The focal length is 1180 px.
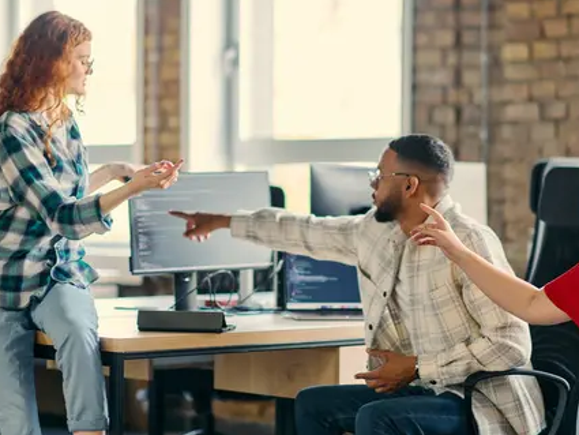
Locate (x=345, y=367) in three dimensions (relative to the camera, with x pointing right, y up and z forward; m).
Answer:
(0.15, -0.41, 3.22)

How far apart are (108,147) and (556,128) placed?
248cm

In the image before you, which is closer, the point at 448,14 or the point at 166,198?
the point at 166,198

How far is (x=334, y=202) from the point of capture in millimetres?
3530

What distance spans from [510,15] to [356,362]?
171 centimetres

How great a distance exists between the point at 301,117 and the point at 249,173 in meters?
1.77

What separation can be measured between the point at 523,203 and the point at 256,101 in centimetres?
160

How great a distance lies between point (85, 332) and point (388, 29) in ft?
8.32

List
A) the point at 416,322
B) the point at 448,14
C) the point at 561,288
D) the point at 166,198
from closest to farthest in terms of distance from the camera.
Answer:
the point at 561,288 < the point at 416,322 < the point at 166,198 < the point at 448,14

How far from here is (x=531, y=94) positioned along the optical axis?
4.30m

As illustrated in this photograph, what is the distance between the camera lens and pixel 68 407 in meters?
2.76

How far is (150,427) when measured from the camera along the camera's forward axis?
408 cm

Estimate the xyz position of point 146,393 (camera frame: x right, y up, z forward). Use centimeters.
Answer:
(-63, -78, 524)

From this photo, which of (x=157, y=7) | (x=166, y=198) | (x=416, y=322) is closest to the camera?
(x=416, y=322)

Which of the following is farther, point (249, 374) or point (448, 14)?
point (448, 14)

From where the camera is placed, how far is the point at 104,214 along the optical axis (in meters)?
2.76

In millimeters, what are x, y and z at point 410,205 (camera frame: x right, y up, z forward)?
(296, 30, 2875)

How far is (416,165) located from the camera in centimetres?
286

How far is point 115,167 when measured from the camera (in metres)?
3.30

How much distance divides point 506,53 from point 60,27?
2.00 m

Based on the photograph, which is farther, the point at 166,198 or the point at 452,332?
the point at 166,198

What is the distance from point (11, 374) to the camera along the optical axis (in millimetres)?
2795

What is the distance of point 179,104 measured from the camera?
5438 millimetres
